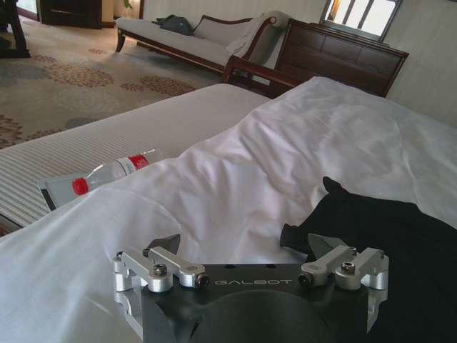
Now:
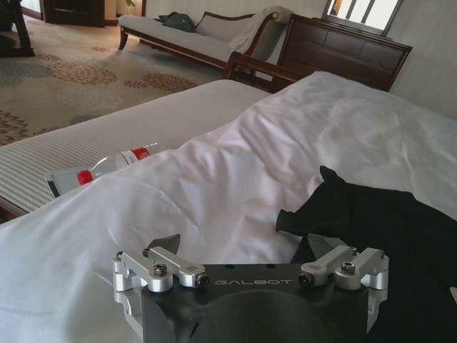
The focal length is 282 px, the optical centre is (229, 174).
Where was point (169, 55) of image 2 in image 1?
[166, 58]
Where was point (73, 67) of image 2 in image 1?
[69, 69]
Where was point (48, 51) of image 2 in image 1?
[43, 52]
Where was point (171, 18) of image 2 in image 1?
[169, 21]
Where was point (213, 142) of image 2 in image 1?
[214, 151]
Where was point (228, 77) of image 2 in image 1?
[226, 81]
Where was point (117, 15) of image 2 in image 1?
[114, 17]
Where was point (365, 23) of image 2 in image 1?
[362, 29]
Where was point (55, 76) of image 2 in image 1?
[50, 78]
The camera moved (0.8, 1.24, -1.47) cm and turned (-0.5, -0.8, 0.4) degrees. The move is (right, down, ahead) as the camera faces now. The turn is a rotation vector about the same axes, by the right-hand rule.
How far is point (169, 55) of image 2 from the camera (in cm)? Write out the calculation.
In image 1: (166, 58)
Lens distortion: small
Corrected for the turn = (166, 58) rotated by (0.5, 0.8, -0.4) degrees = (169, 56)
Shift in y = 56 - 55 = 1 px, too small to triangulate
Depth ≈ 365.9 cm
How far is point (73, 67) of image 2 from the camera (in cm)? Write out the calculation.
In image 1: (69, 69)
Lens distortion: small
Corrected for the turn = (69, 69) rotated by (0.5, 0.8, -0.4) degrees = (73, 68)
Shift in y = 68 - 67 = 1 px, too small to triangulate
Depth ≈ 244.3 cm
